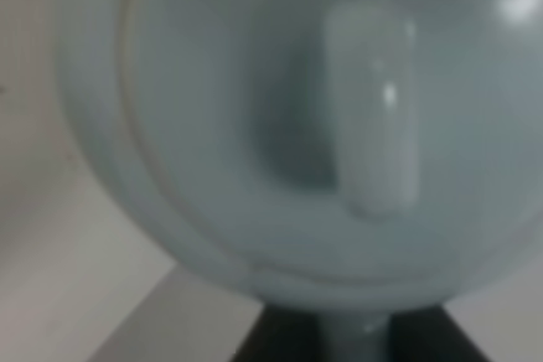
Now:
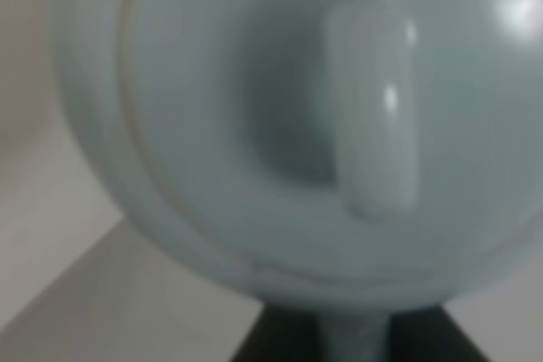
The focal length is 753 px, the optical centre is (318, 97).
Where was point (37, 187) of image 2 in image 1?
[53, 276]
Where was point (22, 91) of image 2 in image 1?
[28, 195]
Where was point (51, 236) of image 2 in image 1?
[71, 317]
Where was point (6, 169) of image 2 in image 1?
[21, 265]
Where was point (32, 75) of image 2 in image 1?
[36, 179]
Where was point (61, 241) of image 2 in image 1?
[82, 320]
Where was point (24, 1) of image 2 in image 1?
[21, 119]
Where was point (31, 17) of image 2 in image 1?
[29, 131]
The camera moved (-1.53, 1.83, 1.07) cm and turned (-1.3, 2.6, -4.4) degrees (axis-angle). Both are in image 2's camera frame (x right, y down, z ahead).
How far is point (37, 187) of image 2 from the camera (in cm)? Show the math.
Same point in image 1: (53, 276)
Lens distortion: small
With the camera's turn undone = (53, 276) rotated by (1.3, -2.6, 4.4) degrees = (3, 239)
Disparity in y = 239 - 187 = 52 px
Pixels from centre = 239 - 97 = 142 px
Depth = (focal length · move down - pixels from centre · move ahead) / disparity = (753 · 1.83 - 142 · 1.07) / 52 = (1377.99 - 151.94) / 52 = 1226.05 / 52 = 23.6 cm
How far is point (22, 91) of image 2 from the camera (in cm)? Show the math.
Same point in image 1: (28, 195)
Lens distortion: small
With the camera's turn undone = (28, 195) rotated by (1.3, -2.6, 4.4) degrees = (-17, 155)
Disparity in y = 155 - 91 = 64 px
Pixels from centre = 155 - 97 = 58 px
Depth = (focal length · move down - pixels from centre · move ahead) / disparity = (753 · 1.83 - 58 · 1.07) / 64 = (1377.99 - 62.06) / 64 = 1315.93 / 64 = 20.6 cm
